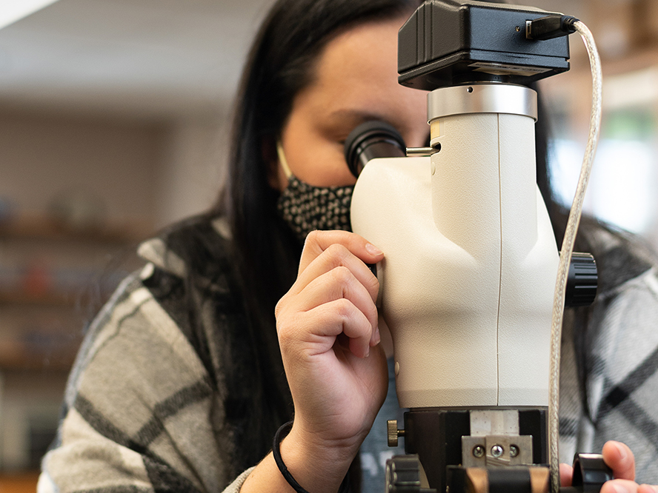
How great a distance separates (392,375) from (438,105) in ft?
1.37

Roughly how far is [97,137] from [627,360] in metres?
5.51

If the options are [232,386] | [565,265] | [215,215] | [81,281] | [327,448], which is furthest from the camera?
[81,281]

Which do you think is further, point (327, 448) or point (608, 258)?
point (608, 258)

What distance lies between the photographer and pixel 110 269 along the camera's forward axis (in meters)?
1.05

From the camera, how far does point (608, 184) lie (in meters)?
3.31

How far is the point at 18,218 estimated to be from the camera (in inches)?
217

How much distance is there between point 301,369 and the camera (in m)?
0.58

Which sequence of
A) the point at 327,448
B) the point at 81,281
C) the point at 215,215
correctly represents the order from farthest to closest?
the point at 81,281 → the point at 215,215 → the point at 327,448

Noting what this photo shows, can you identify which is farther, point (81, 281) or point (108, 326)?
point (81, 281)

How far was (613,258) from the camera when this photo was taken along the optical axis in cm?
93

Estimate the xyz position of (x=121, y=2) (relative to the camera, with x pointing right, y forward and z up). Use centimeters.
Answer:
(-94, 383, 111)

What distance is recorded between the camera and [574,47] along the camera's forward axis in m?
3.09

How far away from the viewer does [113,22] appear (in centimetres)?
408

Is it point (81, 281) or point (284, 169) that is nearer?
point (284, 169)

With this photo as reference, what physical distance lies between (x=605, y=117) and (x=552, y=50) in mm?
2996

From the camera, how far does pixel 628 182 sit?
10.7 ft

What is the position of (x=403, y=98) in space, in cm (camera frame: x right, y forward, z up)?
(7, 82, 15)

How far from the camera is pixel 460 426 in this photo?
1.75ft

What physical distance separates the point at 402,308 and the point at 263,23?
60cm

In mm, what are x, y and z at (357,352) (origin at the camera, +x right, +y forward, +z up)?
(21, 608, -78)

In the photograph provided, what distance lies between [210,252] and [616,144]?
2702 mm

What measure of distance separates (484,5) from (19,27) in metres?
4.02
